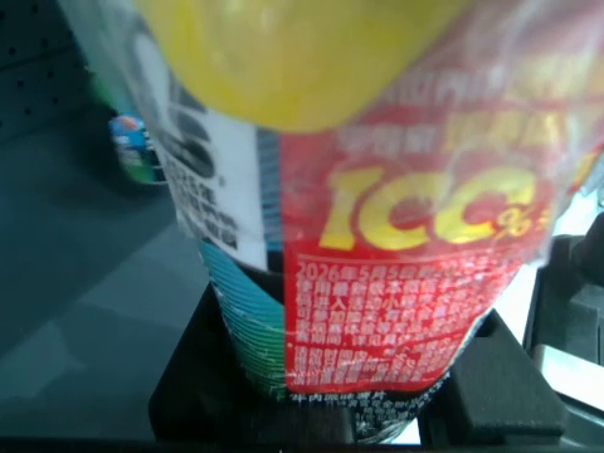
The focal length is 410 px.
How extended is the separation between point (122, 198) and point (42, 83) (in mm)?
118

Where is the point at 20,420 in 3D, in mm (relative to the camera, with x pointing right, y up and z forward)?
(-135, -94, 193)

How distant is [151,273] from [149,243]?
0.028 meters

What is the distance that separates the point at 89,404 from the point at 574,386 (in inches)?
15.66

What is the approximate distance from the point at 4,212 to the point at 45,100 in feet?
0.369

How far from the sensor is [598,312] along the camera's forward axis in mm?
435

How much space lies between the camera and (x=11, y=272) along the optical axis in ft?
0.810

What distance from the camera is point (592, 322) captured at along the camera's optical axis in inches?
16.79

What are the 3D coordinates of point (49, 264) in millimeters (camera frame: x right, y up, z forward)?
(-161, -24, 258)

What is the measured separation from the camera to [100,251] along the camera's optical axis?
0.276 m

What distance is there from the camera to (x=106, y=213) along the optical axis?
29.9 centimetres

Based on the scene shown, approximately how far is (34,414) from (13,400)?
13 mm

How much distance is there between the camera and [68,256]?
0.875ft

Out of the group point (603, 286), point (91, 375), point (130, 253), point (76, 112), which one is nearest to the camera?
point (91, 375)

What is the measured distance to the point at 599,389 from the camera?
37.0 cm

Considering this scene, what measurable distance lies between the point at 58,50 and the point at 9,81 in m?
0.046

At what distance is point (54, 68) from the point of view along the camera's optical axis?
0.331m

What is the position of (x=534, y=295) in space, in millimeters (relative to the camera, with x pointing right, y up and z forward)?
(267, -79, 472)

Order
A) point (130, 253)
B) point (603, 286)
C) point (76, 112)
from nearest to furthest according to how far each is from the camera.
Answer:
point (130, 253)
point (76, 112)
point (603, 286)

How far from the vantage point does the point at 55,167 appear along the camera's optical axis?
316 millimetres

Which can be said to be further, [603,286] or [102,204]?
[603,286]

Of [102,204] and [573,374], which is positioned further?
[573,374]
